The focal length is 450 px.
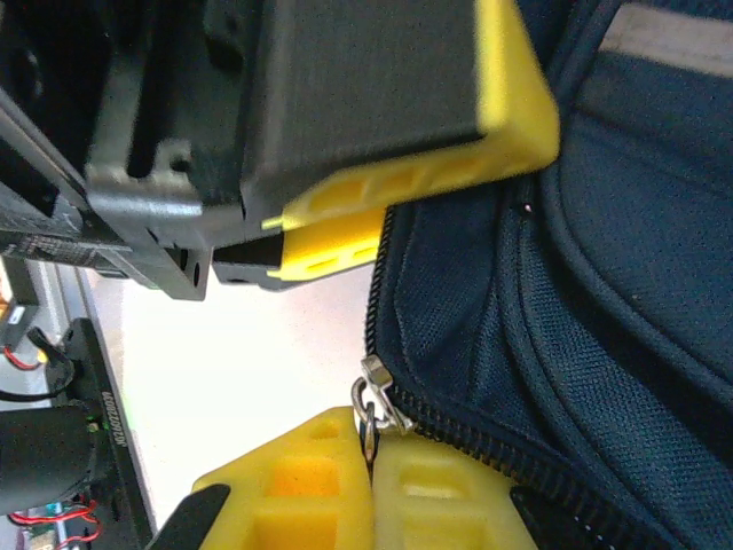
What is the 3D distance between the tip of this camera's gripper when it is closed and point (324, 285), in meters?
0.130

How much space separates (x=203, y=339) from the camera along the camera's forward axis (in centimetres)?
27.0

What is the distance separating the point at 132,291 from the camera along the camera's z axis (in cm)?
32.8

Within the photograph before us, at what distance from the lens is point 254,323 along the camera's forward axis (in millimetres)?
245

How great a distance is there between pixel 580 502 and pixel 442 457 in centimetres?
2.0

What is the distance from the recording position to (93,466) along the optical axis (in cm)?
29.5

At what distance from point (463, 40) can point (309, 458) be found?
0.069 meters

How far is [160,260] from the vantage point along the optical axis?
80mm

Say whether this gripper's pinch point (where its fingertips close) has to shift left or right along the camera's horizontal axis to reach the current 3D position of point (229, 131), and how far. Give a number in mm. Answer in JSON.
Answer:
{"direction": "left", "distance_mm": 21}

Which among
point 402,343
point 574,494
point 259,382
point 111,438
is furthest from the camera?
point 111,438

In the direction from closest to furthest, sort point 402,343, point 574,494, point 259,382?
point 574,494 < point 402,343 < point 259,382

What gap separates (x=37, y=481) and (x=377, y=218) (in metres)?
0.293

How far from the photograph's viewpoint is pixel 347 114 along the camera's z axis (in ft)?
0.202

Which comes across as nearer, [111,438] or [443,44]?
[443,44]

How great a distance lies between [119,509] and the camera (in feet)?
0.938

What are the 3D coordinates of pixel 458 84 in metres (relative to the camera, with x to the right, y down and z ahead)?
(0.014, -0.028, 0.065)

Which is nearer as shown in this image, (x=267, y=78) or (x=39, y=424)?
(x=267, y=78)

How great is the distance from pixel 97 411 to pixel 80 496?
0.183ft

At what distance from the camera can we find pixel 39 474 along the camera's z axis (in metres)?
0.272

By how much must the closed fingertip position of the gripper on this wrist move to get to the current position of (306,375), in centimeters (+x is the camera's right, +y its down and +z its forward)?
(-2.9, 1.5, 12.4)

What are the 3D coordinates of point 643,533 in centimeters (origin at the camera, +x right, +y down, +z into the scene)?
(3.7, 3.5, 6.0)

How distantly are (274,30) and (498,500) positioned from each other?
0.073m

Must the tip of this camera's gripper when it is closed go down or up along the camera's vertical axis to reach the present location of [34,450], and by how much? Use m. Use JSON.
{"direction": "down", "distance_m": 0.074}

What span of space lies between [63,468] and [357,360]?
8.69 inches

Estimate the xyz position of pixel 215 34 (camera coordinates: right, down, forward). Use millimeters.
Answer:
(-22, -35, 65)

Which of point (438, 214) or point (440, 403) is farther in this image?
point (438, 214)

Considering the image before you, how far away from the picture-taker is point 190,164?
0.060 meters
